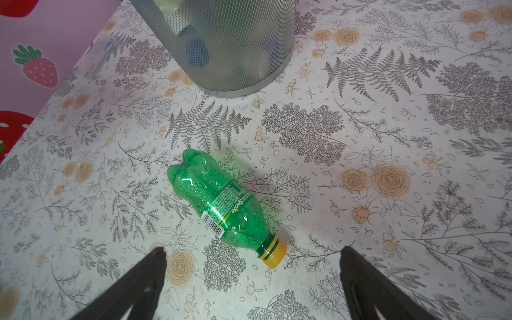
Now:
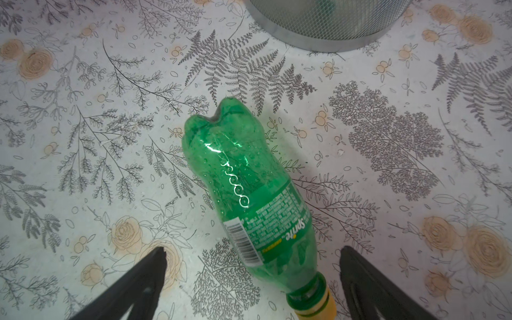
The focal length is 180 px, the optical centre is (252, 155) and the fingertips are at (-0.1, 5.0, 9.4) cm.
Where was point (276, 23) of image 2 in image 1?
[215, 90]
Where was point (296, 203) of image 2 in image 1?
[236, 192]
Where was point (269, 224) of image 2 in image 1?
[220, 208]
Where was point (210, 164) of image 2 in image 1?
[184, 188]
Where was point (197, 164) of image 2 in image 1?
[179, 192]
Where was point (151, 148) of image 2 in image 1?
[159, 195]
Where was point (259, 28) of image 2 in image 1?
[207, 95]
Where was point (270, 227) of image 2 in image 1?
[221, 209]
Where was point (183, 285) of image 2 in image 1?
[197, 273]
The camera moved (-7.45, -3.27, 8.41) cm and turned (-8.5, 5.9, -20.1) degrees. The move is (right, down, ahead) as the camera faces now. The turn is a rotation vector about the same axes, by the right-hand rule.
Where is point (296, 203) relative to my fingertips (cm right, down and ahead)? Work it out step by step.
In image 1: (236, 192)
Lens distortion: small
Without the rotation = (236, 192) rotated by (8.5, -5.9, 20.1) degrees = (211, 155)
Disparity in x = 211 - 296 = -85 px
Pixels from centre = 211 - 252 = -41 px
Depth = (focal length · move right - pixels from centre · move ahead) / disparity = (180 · (-7.45) - (-41) · 8.41) / (-85) = (-1341 - (-344.81)) / (-85) = -996.19 / (-85) = 11.7 cm
Right of the camera ≈ 2.8 cm
Down from the camera ≈ 2.9 cm
Offset = (right, down, depth) - fingertips = (2.8, 2.9, 11.7) - (-0.1, 5.0, 9.4) = (2.9, -2.1, 2.3) cm
Would closing now pinch that exact spot? no
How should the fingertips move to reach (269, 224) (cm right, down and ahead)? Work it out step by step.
In image 1: (220, 208)
Lens distortion: small
Without the rotation = (220, 208) rotated by (8.5, -5.9, 20.1) degrees = (190, 164)
Disparity in x = 190 - 269 = -79 px
Pixels from centre = 190 - 252 = -62 px
Depth = (focal length · move right - pixels from centre · move ahead) / disparity = (180 · (-7.45) - (-62) · 8.41) / (-79) = (-1341 - (-521.42)) / (-79) = -819.58 / (-79) = 10.4 cm
Right of the camera ≈ 1.0 cm
Down from the camera ≈ 3.7 cm
Offset = (right, down, depth) - fingertips = (1.0, 3.7, 10.4) - (-0.1, 5.0, 9.4) = (1.1, -1.3, 1.0) cm
Would closing now pinch that exact spot? maybe
